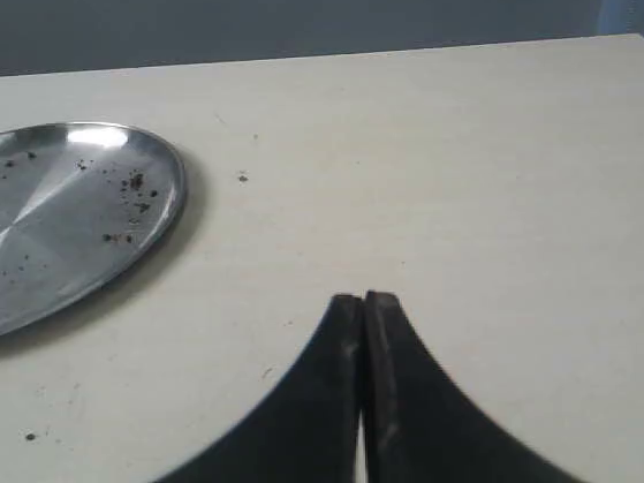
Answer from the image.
- With 22 inches more along my pointing direction, would I still be short of the plate at (90, 191)? Yes or no?
- No.
- In which direction and by how much should the end effector translate sideways to align with the plate at (90, 191)?
- Left: 8.5 inches.
